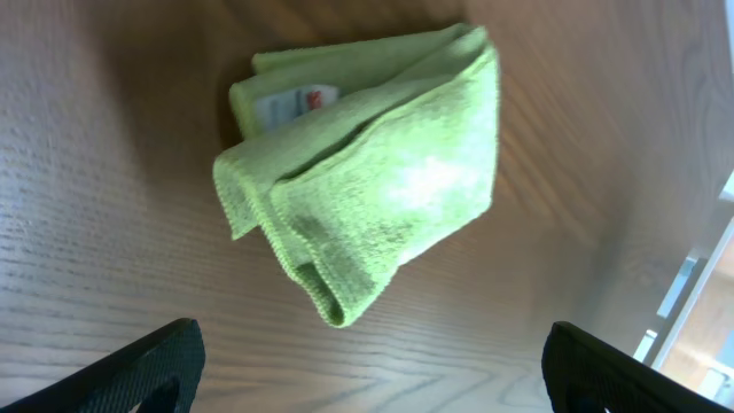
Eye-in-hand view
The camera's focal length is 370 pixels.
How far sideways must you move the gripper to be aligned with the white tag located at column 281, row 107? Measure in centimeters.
It's 3.8cm to the left.

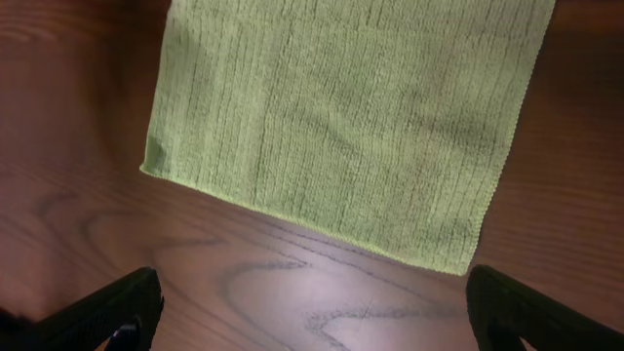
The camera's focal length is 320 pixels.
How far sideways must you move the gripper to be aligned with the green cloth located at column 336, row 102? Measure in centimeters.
It's 2.0cm to the right.

